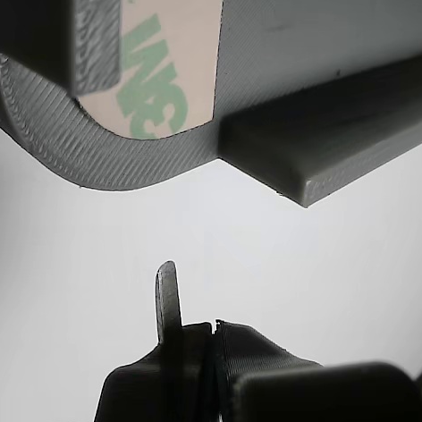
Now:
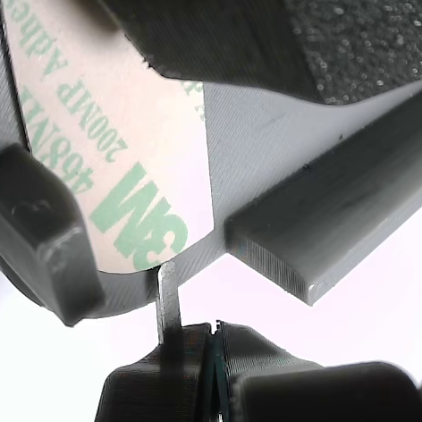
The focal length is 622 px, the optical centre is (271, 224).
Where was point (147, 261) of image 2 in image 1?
[144, 130]
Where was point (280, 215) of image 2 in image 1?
[278, 120]
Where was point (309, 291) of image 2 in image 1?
[306, 188]
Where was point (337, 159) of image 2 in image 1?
[334, 90]
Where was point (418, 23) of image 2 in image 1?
out of view
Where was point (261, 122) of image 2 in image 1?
[270, 23]
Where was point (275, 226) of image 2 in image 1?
[273, 127]
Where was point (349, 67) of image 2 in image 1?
moved
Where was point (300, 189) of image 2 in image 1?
[298, 105]
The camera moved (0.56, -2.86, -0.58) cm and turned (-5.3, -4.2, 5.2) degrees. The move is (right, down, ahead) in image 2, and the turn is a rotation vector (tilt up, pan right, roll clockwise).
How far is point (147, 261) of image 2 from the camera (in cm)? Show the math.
In image 1: (144, 130)
Lens distortion: too large to triangulate
Depth: about 10.2 cm
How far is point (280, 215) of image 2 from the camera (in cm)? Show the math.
In image 1: (278, 120)
Lens distortion: small
With the camera's turn undone = (278, 120) rotated by (5.3, 4.2, -5.2) degrees = (312, 57)
Disparity in y = 57 - 215 = -158 px
Pixels from centre = 57 - 224 = -167 px
Depth = (focal length * move down - pixels from centre * move ahead) / disparity = (622 * (-2.86) - (-167) * (-0.58)) / (-158) = (-1778.92 - 96.86) / (-158) = -1875.78 / (-158) = 11.9 cm
